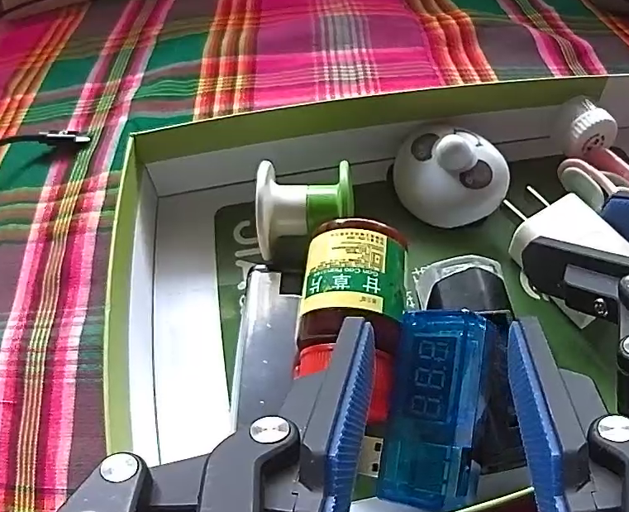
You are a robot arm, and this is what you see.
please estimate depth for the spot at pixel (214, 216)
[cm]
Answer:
20.0
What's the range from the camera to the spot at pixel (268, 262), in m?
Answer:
0.171
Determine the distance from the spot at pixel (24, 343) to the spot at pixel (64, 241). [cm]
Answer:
4.8
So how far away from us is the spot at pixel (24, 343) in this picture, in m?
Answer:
0.174
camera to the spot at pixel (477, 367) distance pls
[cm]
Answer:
11.8
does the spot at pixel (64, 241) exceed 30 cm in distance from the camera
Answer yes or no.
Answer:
no
